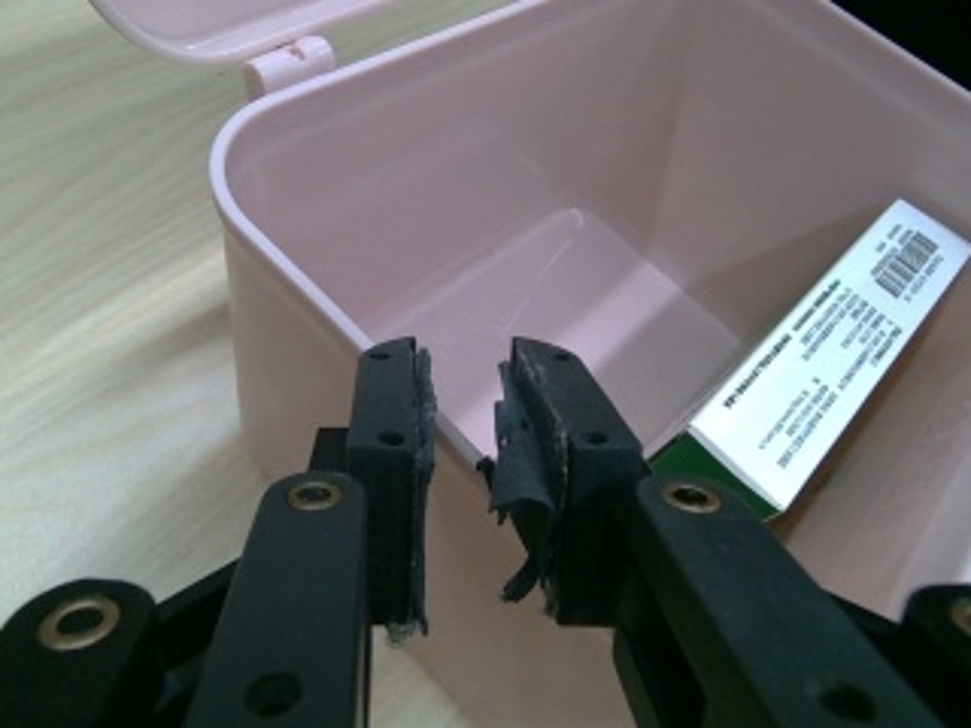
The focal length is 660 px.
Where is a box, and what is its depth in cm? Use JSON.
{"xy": [617, 213], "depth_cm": 31.3}
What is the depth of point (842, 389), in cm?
17.2
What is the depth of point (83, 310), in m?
0.247
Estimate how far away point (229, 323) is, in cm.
25.6
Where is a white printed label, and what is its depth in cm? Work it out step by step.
Pixel: (835, 350)
Edge pixels: (788, 316), (871, 386)
Size in pixels = √((871 − 788)² + (386 − 316)²) = 109 px
Physical size ≈ 2.8 cm
Distance from the camera = focal length × physical size ÷ size in pixels = 660 × 2.8 ÷ 109 = 17.0 cm
